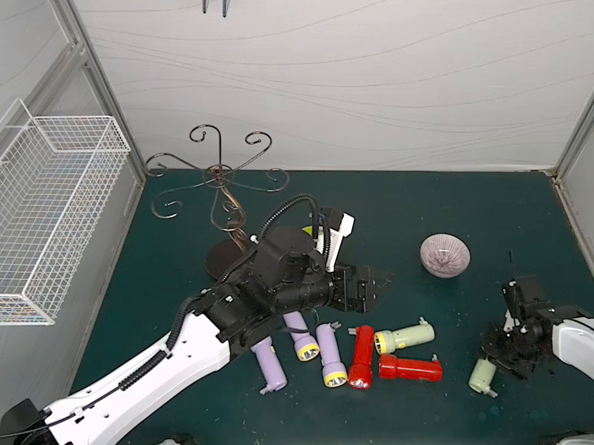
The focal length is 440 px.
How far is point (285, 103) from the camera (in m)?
1.094
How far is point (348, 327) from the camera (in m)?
0.923
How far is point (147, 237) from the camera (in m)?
1.091
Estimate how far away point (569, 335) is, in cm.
60.5
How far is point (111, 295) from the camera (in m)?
1.000
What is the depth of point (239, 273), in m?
0.578
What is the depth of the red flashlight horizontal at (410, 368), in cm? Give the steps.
Endpoints: (380, 364), (440, 373)
Actual size ≈ 11.6 cm
Size in the image = sqrt((440 - 380)^2 + (373 - 364)^2) = 61 px
Distance = focal length * actual size / size in the image = 440 * 11.6 / 61 = 83.7 cm
